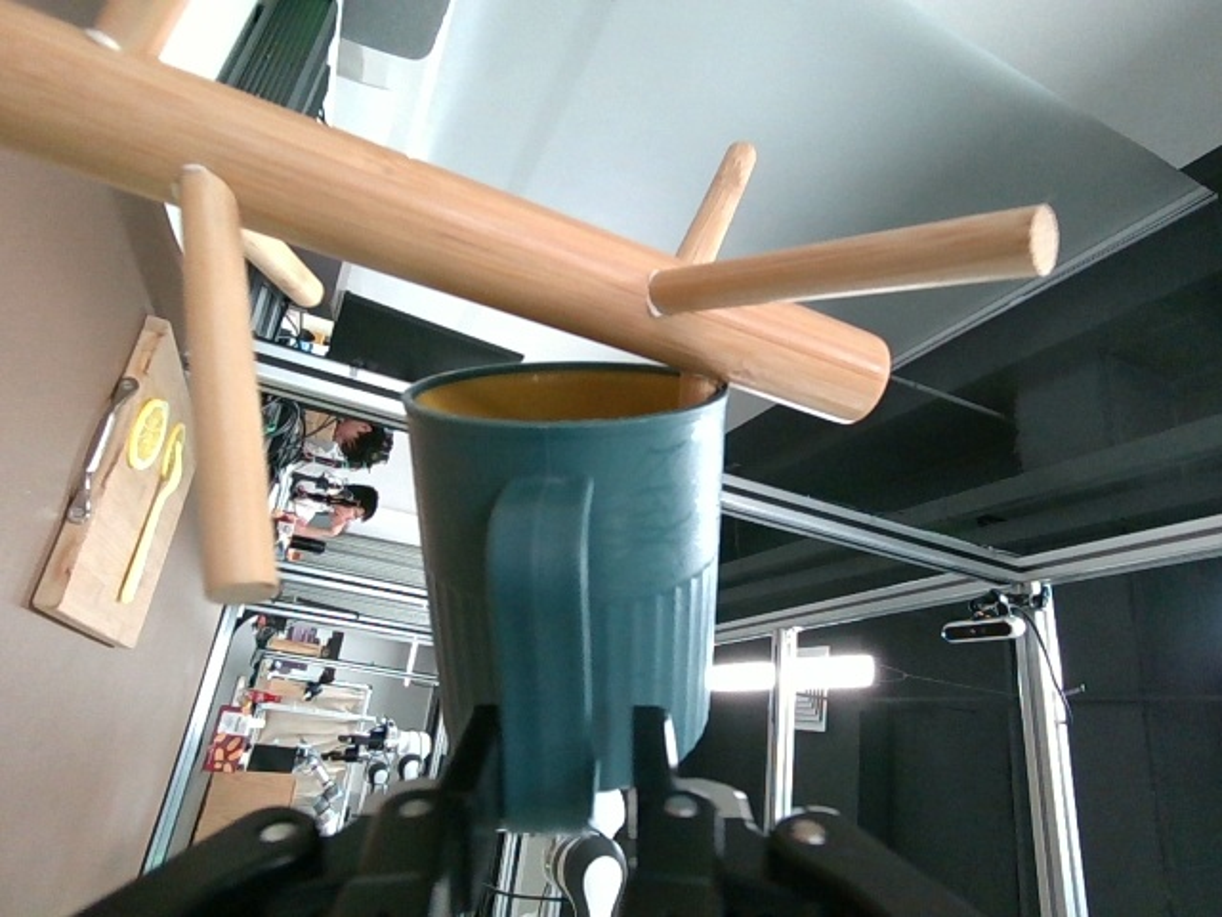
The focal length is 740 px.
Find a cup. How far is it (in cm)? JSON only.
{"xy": [575, 553], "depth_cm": 12.5}
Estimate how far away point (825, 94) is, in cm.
246.8
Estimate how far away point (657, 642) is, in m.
0.15
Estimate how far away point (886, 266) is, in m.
0.12
